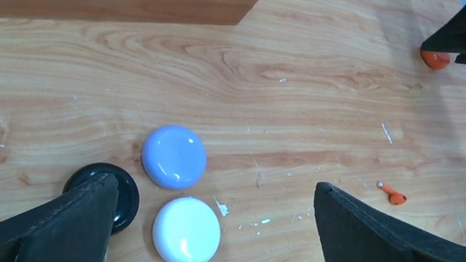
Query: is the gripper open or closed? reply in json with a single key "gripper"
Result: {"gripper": "open"}
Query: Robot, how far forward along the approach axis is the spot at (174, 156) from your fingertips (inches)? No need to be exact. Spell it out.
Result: three inches
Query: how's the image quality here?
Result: a bit soft and low-res, but evenly lit
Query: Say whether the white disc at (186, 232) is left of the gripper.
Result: yes
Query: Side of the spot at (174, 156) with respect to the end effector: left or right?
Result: left
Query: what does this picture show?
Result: a gripper's dark fingers over a wood-grain surface with blue, white and black round objects on the left and a couple of small orange-red things on the right.
